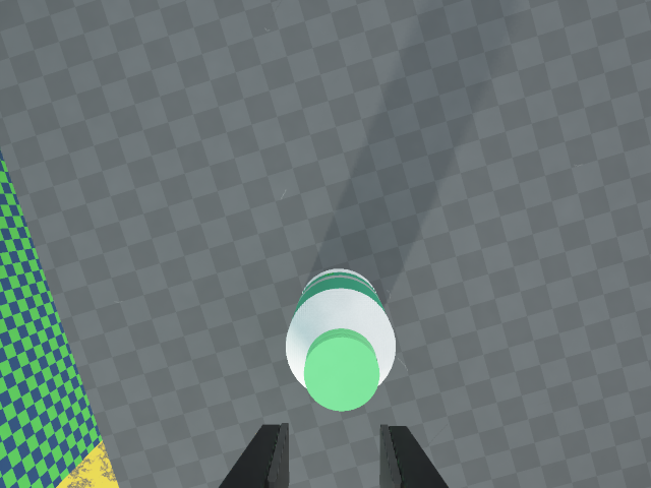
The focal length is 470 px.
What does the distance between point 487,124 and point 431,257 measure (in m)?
0.089

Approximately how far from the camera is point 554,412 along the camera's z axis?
30.5cm

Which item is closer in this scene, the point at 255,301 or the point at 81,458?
the point at 255,301

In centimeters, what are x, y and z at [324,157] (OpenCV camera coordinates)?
(0.0, -5.4, 29.4)

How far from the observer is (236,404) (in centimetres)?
30.9

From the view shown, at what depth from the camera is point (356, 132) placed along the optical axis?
292 millimetres

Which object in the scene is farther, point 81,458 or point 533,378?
point 81,458

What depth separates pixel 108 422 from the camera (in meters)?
0.312

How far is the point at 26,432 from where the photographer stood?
0.692 meters

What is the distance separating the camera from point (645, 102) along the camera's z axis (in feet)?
0.943

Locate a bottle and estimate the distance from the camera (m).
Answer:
[340, 340], 0.185 m

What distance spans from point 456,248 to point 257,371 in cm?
14.9

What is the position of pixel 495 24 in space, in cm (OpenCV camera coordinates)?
(10.3, -13.2, 28.5)

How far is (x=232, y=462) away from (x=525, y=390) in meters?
0.196

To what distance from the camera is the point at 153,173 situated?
0.297 m

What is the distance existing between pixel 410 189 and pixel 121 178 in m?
0.181

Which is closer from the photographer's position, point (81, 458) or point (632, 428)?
point (632, 428)

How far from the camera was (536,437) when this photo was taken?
307 mm
